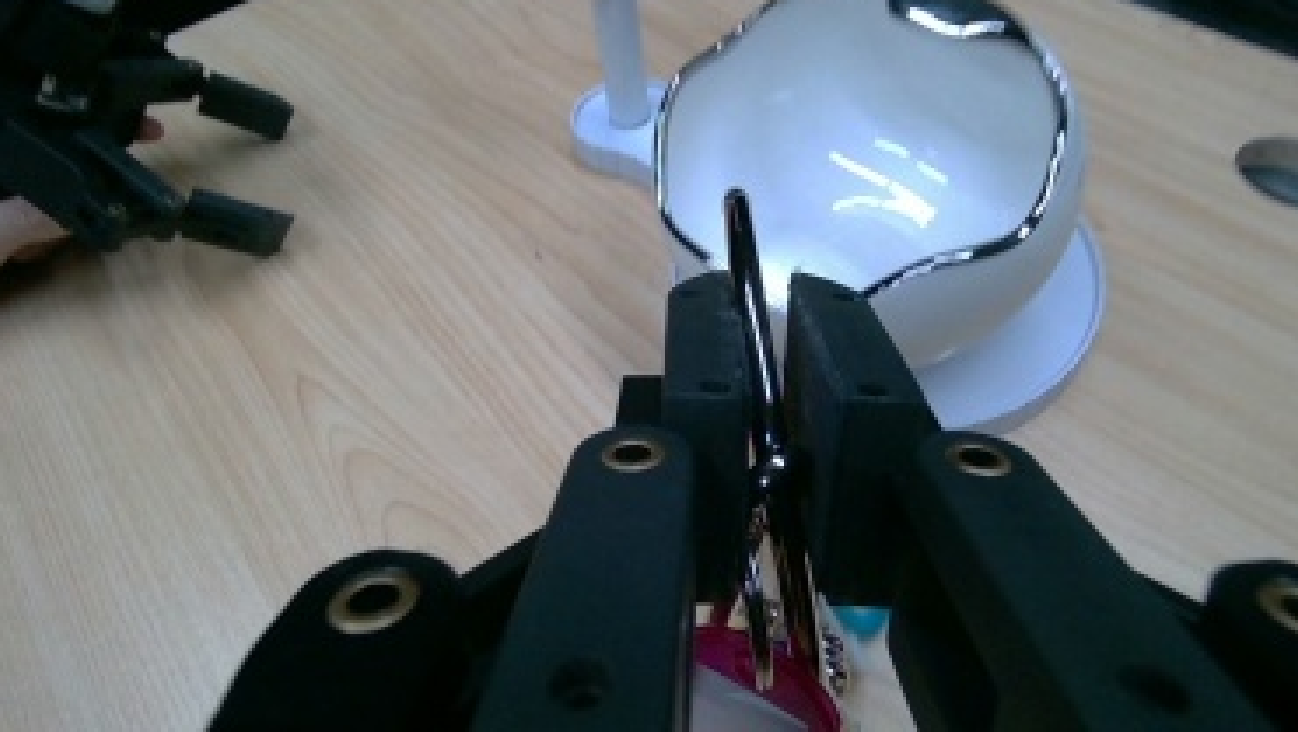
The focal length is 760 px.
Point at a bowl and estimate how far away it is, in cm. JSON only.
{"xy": [876, 106], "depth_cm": 30.1}
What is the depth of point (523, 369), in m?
0.30
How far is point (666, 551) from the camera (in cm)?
5.9
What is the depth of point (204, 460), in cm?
28.1
